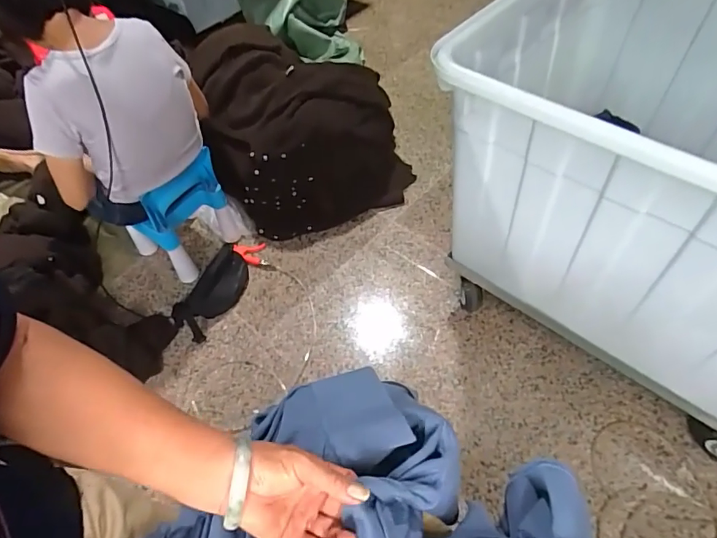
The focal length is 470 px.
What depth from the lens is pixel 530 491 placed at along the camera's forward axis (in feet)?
1.573

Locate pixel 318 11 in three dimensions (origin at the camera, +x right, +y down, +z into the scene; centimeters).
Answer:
(-19.1, -121.7, 220.7)

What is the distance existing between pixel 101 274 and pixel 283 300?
58.4 cm

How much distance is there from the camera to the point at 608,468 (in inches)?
44.23

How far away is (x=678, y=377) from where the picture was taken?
3.358 feet

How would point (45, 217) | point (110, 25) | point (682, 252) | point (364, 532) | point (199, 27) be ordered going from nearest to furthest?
1. point (364, 532)
2. point (682, 252)
3. point (110, 25)
4. point (45, 217)
5. point (199, 27)

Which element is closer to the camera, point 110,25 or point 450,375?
point 110,25

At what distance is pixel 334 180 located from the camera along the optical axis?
1511mm

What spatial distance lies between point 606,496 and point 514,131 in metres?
0.852

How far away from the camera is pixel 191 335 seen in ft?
4.519

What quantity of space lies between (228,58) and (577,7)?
3.668 feet

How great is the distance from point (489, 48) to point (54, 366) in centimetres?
92.3

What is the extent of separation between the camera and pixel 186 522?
429mm

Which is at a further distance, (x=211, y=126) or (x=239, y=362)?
(x=211, y=126)

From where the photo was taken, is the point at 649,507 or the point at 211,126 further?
the point at 211,126

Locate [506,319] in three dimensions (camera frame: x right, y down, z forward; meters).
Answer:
(0.432, 0.146, 1.382)

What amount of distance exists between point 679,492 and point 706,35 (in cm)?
109.8

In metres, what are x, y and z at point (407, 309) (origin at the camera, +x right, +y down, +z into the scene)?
(0.149, 0.121, 1.424)

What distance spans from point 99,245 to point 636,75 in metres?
1.747

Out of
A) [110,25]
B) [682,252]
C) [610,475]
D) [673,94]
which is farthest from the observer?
[673,94]

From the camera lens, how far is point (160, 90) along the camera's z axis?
109.3 cm

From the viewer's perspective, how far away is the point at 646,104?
1.345m

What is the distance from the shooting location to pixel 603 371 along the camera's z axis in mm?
1268
